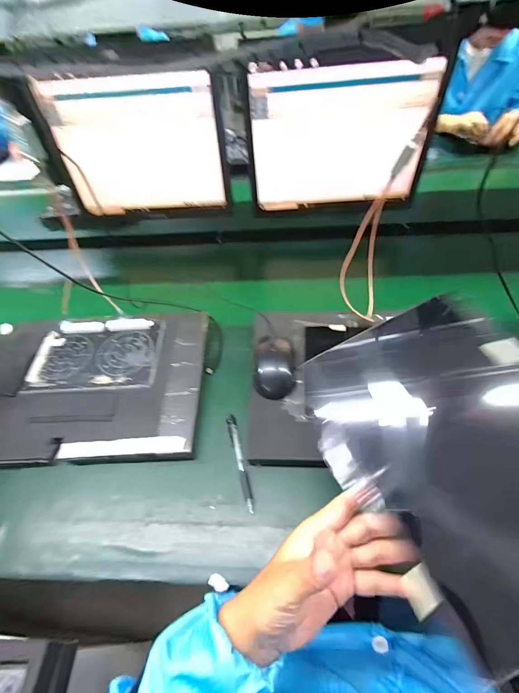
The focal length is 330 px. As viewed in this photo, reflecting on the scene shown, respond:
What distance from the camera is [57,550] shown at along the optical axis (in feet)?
1.29

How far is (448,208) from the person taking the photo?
0.97 metres

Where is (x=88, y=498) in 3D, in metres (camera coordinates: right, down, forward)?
(-0.225, 0.199, 0.432)

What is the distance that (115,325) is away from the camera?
0.58 m

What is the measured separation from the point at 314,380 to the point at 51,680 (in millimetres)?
472

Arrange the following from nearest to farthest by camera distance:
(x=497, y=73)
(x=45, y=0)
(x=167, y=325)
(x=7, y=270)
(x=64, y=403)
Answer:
1. (x=45, y=0)
2. (x=64, y=403)
3. (x=167, y=325)
4. (x=497, y=73)
5. (x=7, y=270)

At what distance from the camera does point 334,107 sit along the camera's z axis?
60.4 centimetres

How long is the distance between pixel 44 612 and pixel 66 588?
0.199 feet

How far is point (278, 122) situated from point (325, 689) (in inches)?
32.47

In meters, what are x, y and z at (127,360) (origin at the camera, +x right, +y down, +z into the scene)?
(-0.214, 0.022, 0.533)

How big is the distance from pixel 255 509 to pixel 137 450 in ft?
0.58

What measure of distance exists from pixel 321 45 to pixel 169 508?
571 mm

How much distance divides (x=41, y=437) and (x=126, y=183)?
1.853 ft

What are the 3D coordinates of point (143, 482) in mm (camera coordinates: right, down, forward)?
(-156, 183, 441)

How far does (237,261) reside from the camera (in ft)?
2.73

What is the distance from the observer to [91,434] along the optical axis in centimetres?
46.9

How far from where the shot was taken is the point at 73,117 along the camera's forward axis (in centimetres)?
64.5

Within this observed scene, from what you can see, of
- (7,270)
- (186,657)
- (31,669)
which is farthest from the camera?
(7,270)

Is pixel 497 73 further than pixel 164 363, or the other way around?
pixel 497 73

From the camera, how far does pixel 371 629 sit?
43.8 cm

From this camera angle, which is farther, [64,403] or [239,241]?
[239,241]

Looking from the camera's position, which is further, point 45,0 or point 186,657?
point 45,0

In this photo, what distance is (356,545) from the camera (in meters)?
0.29
